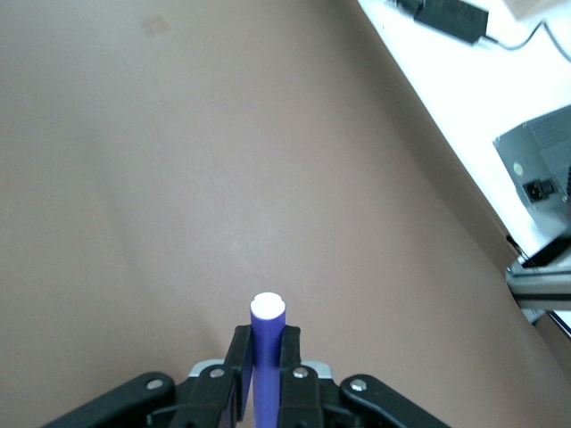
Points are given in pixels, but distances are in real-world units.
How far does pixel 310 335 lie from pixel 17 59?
0.449 meters

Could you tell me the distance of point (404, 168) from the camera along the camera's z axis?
0.447 m

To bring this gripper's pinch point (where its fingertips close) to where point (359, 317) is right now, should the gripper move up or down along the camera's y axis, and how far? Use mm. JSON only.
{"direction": "down", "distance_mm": 52}

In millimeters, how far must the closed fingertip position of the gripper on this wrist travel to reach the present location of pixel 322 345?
233

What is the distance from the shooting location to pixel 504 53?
21.05 inches

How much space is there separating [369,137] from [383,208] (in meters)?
0.094

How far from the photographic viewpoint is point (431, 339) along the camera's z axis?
403mm

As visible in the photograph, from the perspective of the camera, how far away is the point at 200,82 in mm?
420

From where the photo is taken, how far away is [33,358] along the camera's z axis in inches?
12.81

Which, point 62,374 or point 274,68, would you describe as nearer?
point 62,374

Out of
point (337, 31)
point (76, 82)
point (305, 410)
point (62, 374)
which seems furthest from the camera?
point (337, 31)

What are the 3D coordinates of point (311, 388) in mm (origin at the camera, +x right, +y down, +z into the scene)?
(7, 54, 109)

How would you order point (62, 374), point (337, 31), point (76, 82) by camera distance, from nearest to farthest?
point (62, 374), point (76, 82), point (337, 31)

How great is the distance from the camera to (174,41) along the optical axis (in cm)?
42.5

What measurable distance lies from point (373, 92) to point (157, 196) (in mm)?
308

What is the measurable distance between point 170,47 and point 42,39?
141 millimetres

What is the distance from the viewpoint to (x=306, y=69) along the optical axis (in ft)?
1.483

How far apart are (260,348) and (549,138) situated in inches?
18.83

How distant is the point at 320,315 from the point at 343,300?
32 millimetres

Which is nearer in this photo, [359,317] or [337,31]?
[359,317]

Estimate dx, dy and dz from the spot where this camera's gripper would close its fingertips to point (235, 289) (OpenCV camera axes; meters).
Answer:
(-0.047, 0.015, 0.210)

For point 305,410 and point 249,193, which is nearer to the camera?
point 305,410

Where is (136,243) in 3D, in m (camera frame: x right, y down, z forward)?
(-0.160, 0.028, 0.365)

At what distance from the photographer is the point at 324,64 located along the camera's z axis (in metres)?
0.458

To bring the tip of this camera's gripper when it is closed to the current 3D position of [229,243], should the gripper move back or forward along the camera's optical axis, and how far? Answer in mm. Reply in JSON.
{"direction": "forward", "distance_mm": 220}

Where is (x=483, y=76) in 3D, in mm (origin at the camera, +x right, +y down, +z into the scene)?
(294, -214, 517)

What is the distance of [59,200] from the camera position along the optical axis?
0.360m
